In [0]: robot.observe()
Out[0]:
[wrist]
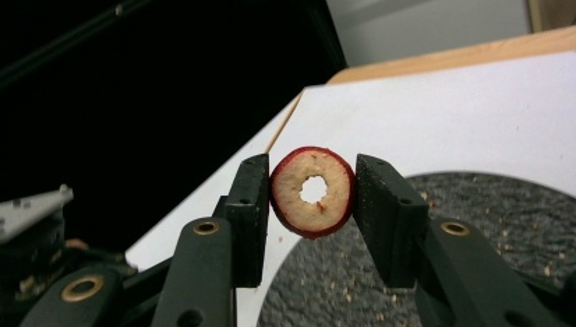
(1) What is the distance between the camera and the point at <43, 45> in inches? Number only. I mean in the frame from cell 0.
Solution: 41.0
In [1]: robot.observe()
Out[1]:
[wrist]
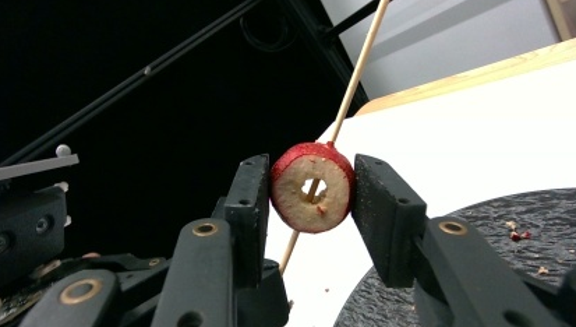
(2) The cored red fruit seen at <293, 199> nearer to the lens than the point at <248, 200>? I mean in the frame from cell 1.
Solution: no
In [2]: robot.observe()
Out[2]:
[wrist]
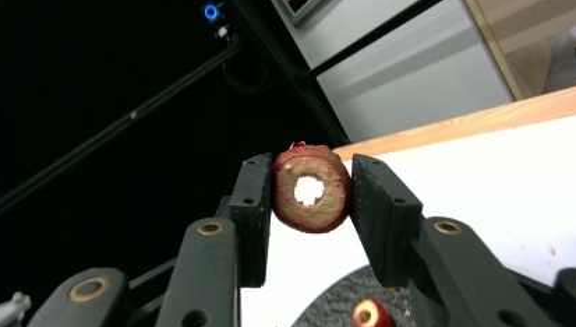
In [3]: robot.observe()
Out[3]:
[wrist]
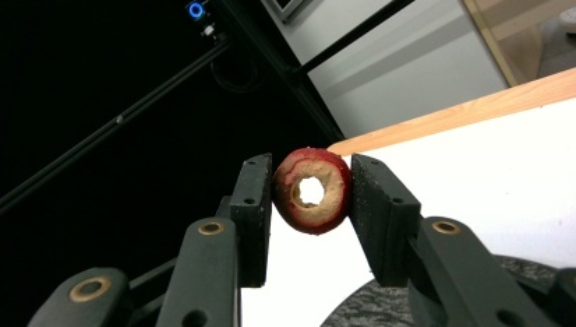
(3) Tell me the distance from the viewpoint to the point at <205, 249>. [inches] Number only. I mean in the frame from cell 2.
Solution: 2.5
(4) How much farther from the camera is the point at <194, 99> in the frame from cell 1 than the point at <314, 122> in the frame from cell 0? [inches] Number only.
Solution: 33.9
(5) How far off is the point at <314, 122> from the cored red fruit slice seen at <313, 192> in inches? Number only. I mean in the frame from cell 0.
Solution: 7.0
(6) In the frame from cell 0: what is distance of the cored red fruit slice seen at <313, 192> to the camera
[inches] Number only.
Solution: 13.2
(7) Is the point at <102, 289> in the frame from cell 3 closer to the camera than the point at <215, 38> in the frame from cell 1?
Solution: yes
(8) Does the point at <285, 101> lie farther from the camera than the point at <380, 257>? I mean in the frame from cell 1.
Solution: yes
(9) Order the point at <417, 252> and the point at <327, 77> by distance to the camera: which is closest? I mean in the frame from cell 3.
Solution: point at <417, 252>
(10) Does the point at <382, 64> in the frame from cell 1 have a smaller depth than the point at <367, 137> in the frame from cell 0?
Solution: no
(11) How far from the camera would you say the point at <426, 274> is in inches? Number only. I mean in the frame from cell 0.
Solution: 2.7
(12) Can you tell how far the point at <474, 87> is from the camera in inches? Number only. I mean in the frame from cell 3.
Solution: 52.8
